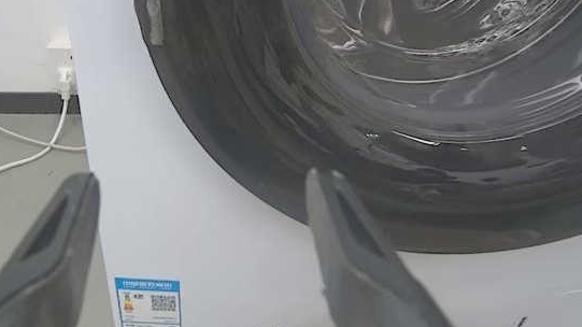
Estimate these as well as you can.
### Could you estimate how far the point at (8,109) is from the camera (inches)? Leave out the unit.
43.2

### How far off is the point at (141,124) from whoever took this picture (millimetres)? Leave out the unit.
424

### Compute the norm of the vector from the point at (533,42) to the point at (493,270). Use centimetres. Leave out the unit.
23.3

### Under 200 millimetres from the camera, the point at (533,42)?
No

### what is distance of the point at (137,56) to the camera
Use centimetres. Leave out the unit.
38.5

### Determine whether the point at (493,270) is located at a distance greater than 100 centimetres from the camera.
No

